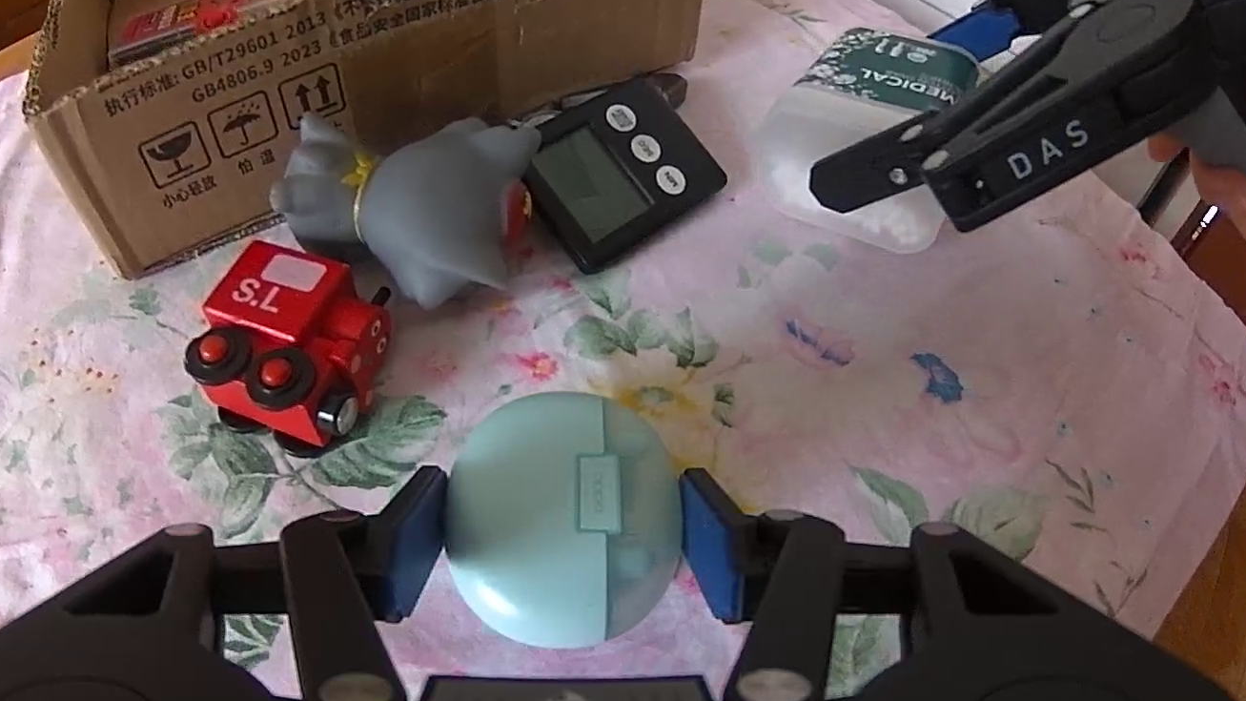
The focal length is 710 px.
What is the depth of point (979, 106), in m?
0.144
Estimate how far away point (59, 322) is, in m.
0.202
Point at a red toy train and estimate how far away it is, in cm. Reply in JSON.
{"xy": [288, 342], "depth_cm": 17.4}
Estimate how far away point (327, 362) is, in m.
0.172
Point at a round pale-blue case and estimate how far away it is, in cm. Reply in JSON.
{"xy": [564, 514], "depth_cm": 13.4}
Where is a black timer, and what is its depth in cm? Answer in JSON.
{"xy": [622, 171], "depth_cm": 23.4}
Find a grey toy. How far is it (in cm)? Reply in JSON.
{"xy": [421, 209], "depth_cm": 19.0}
